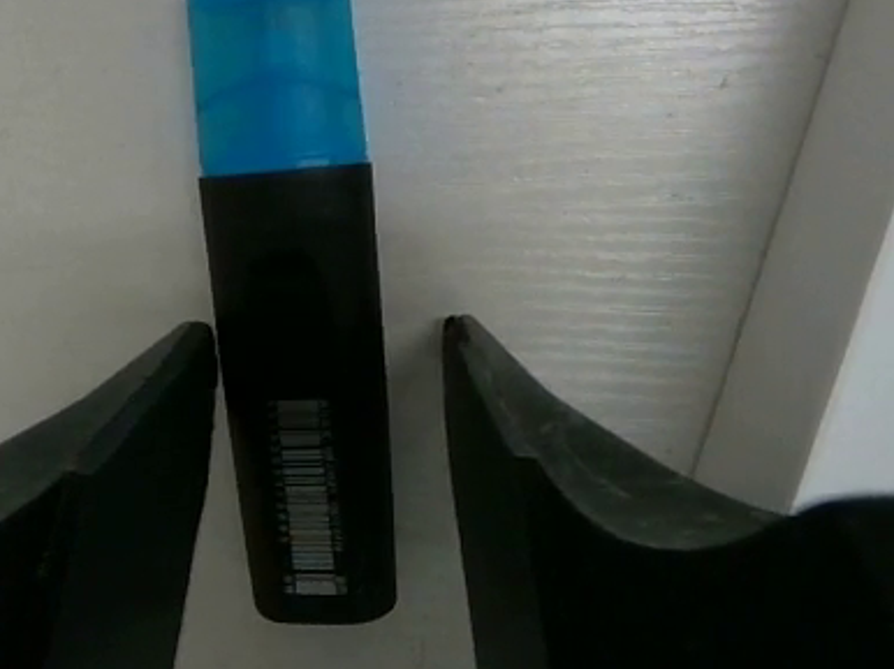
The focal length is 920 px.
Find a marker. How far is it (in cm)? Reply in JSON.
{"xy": [281, 140], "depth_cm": 13.0}
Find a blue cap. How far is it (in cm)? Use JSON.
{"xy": [272, 19], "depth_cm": 12.9}
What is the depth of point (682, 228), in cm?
14.8
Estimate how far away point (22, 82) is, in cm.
15.8
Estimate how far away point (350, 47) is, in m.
0.137
